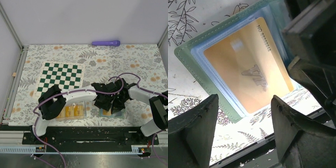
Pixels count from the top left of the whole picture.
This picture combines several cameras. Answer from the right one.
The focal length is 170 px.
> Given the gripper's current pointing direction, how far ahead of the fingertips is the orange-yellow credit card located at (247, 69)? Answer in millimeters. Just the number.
17
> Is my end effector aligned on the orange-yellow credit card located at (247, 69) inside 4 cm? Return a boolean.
true
